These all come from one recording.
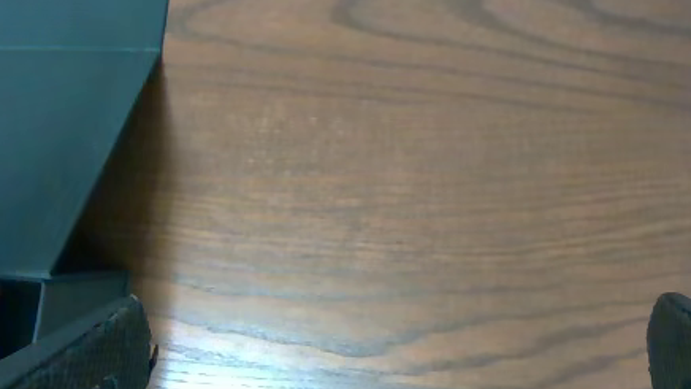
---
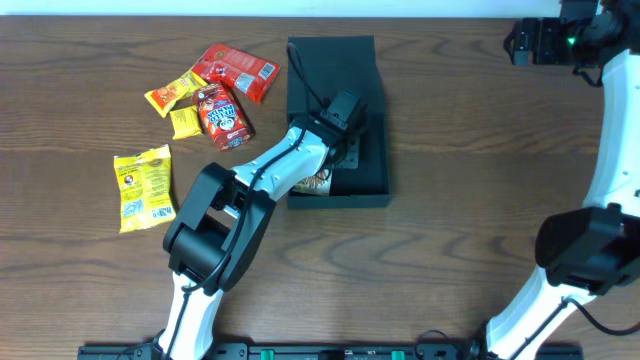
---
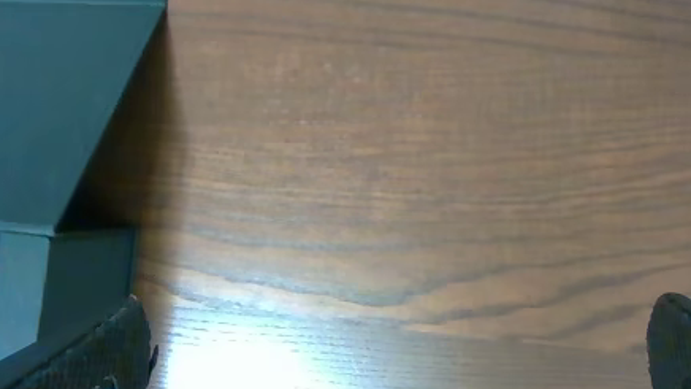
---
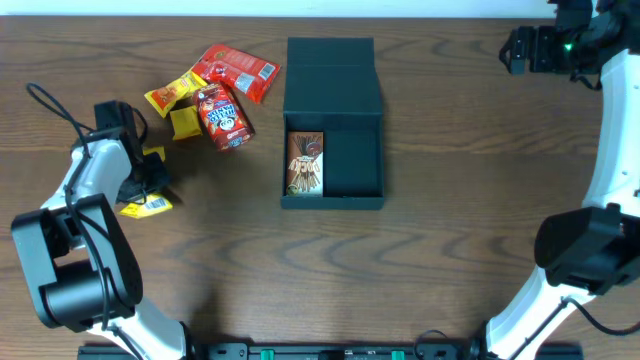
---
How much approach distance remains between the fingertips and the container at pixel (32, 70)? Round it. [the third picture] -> Roughly 28 cm.
